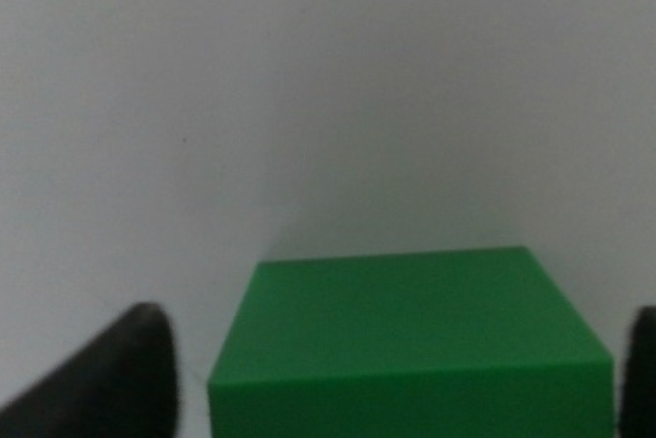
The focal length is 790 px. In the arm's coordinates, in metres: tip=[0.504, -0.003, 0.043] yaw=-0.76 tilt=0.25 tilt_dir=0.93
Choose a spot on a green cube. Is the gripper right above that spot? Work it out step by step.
Green cube: pixel (417, 360)
Where the gripper would land: (402, 361)
Offset right in the picture ≈ 0.002 m
Offset up in the picture ≈ 0.004 m
Picture right, in the arm's axes = (cos(yaw), sin(yaw)) = (cos(-0.76), sin(-0.76)) = (0.725, -0.689)
Picture up, in the arm's axes = (-sin(yaw), cos(yaw)) = (0.689, 0.725)
Move = offset right × picture right + offset up × picture up = 0.002 × (0.725, -0.689) + 0.004 × (0.689, 0.725) = (0.004, 0.002) m
New position = tip + move = (0.504, -0.003) + (0.004, 0.002) = (0.508, -0.001) m
Length of the move = √(0.004² + 0.002²) = 0.004 m
Lined up (within 0.02 m)? 0.004 < 0.02, so yes
